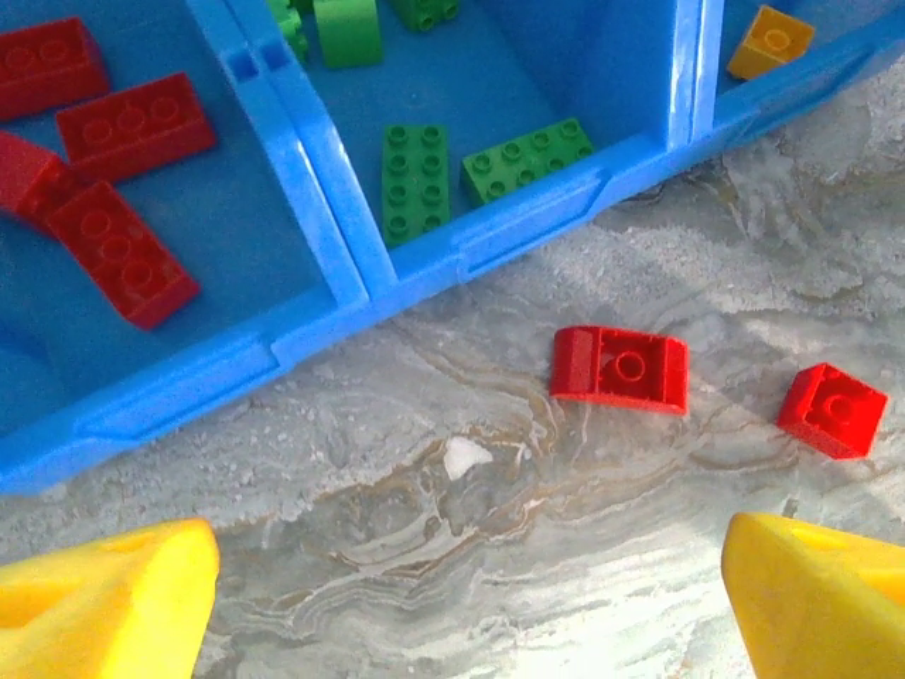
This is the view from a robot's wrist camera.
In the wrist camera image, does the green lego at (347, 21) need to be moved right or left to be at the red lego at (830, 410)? right
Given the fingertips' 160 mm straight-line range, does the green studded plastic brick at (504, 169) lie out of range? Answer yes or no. yes
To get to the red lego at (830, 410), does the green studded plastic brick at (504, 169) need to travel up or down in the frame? down
